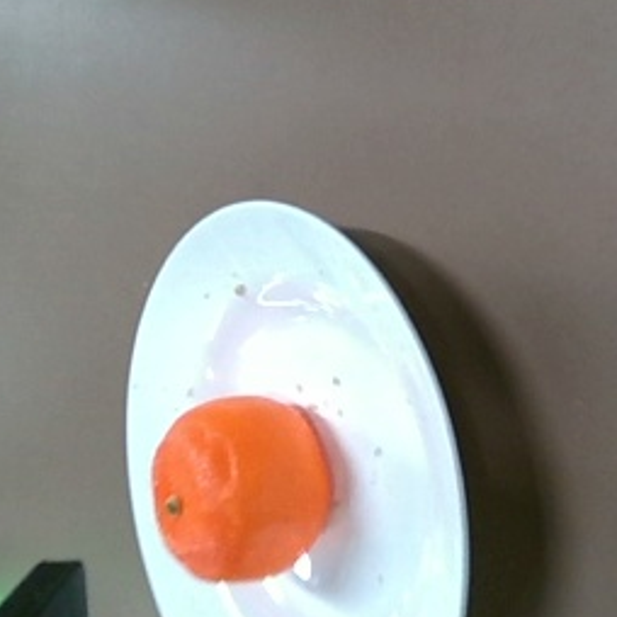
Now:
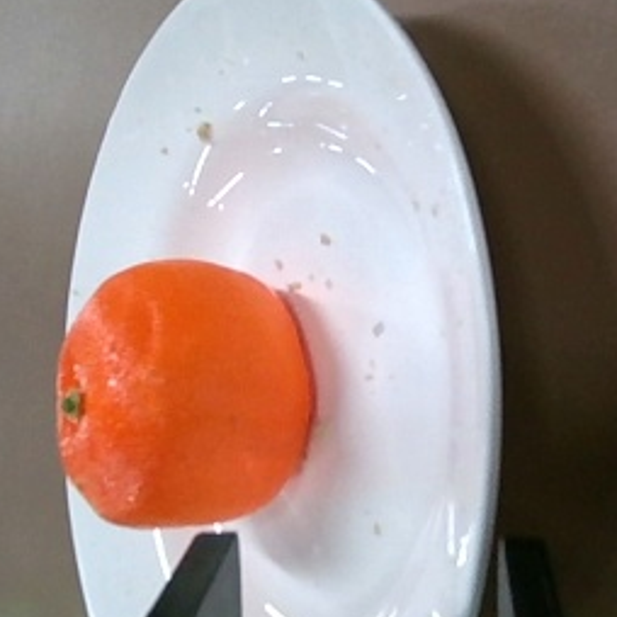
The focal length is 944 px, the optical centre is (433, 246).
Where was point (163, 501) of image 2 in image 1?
[241, 569]
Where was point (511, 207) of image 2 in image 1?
[468, 391]
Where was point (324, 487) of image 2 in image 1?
[341, 545]
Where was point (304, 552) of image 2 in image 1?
[327, 585]
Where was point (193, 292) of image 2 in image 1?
[252, 430]
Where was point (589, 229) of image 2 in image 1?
[517, 419]
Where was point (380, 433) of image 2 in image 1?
[381, 519]
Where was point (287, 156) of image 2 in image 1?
[306, 317]
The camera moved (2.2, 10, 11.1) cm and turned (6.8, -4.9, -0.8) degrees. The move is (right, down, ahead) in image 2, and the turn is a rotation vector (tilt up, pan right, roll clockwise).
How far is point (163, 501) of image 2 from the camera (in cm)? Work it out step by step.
In image 1: (241, 569)
Lens distortion: small
Corrected for the turn = (241, 569) rotated by (-6.8, 4.9, 0.8) degrees = (311, 692)
Disparity in y = 692 - 501 = 191 px
Pixels from centre = 692 - 246 = 446 px
Depth = (focal length * move down - pixels from centre * move ahead) / disparity = (944 * 10 - 446 * 11.1) / 191 = (9440 - 4950.6) / 191 = 4489.4 / 191 = 23.5 cm
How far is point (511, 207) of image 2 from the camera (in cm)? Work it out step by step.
In image 1: (468, 391)
Lens distortion: small
Corrected for the turn = (468, 391) rotated by (-6.8, 4.9, 0.8) degrees = (548, 511)
Disparity in y = 511 - 207 = 304 px
Pixels from centre = 511 - 246 = 265 px
Depth = (focal length * move down - pixels from centre * move ahead) / disparity = (944 * 10 - 265 * 11.1) / 304 = (9440 - 2941.5) / 304 = 6498.5 / 304 = 21.4 cm
